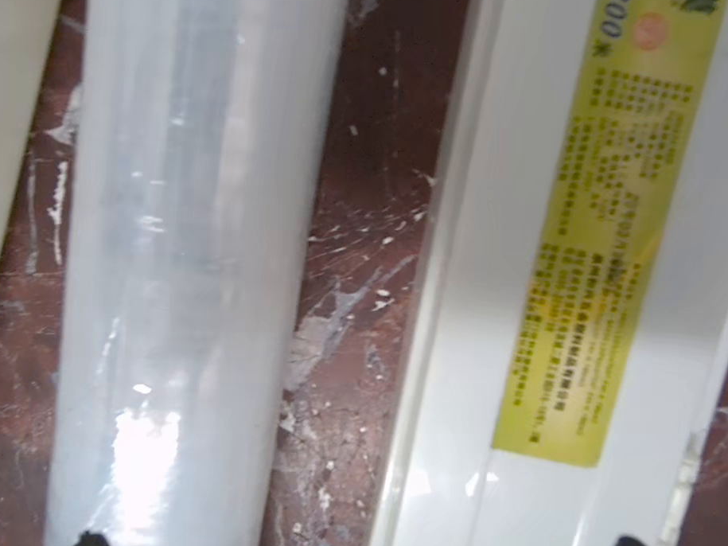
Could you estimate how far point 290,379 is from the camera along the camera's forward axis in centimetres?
18.4

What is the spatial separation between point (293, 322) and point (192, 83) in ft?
0.211

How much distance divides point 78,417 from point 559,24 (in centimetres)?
14.9

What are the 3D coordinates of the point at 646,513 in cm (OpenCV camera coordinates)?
(7.9, 6.3, 15.4)

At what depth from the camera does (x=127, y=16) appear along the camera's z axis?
0.117 m

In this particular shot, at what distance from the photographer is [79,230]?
13.0 cm

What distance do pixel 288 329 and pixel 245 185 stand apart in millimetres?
41

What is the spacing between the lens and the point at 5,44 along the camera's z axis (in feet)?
0.473

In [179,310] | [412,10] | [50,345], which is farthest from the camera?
[50,345]

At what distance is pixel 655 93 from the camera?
132mm

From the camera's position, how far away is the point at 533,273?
0.141 metres

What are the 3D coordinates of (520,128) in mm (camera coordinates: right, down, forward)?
(39, -34, 134)

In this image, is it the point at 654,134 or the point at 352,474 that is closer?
the point at 654,134

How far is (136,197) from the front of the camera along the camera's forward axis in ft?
0.408

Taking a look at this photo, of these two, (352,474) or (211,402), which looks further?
(352,474)

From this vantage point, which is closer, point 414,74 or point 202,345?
point 202,345

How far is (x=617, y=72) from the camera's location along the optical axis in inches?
5.16

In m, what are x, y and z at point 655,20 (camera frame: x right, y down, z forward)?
(0.071, -0.057, 0.129)

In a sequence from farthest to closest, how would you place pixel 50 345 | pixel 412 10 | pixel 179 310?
pixel 50 345 → pixel 412 10 → pixel 179 310

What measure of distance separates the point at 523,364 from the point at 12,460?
184mm

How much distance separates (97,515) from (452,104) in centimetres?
14.2

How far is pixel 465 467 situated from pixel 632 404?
0.048 meters

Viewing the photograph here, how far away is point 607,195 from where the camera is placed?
5.38 inches
